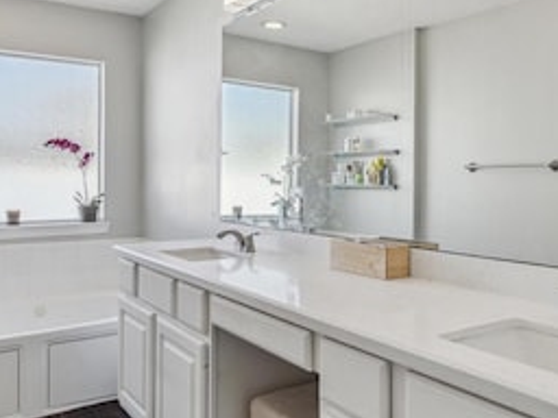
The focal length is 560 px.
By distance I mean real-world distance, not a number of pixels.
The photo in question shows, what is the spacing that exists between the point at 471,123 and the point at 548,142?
260mm

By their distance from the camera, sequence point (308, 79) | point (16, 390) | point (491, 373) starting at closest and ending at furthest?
point (491, 373) → point (308, 79) → point (16, 390)

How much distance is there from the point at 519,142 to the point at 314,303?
735mm

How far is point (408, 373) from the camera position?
3.75 feet

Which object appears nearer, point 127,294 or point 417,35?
point 417,35

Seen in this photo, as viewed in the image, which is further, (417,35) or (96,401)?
(96,401)

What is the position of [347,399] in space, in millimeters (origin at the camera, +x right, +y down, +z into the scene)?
(160, 433, 1298)

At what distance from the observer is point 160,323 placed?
2.30 metres

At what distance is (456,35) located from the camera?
174 centimetres

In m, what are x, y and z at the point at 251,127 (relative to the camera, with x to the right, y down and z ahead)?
(-0.13, -0.41, 2.74)

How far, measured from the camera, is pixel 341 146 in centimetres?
218

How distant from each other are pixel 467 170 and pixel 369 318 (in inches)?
25.3

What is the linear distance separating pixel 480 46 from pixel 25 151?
3.21 meters

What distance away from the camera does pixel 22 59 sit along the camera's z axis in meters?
3.79

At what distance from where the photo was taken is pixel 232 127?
2891 millimetres

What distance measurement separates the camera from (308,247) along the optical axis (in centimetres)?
243

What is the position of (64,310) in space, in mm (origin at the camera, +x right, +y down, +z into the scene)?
(-1381, 646, 3686)

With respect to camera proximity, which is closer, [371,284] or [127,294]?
[371,284]

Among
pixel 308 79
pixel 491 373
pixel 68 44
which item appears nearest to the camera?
pixel 491 373

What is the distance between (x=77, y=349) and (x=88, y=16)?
2.30m

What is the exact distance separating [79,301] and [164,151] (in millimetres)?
1160

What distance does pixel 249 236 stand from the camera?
2.68m

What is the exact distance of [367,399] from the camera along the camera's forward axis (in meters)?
1.24
